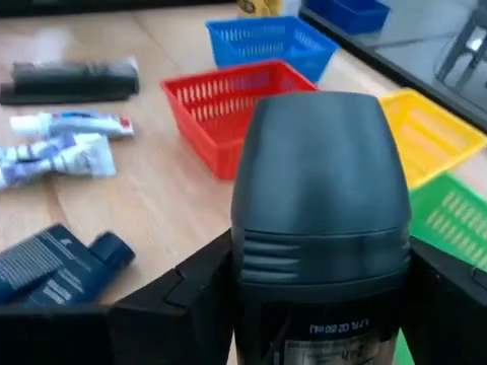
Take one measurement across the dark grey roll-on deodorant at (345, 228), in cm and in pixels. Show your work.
Actual span: about 4.2 cm
Edge pixels: (231, 228), (408, 228)
Span in pixels = 408 - 231 = 177 px
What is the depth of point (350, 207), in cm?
7.1
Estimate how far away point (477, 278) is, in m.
0.068
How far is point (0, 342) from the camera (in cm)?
3.5
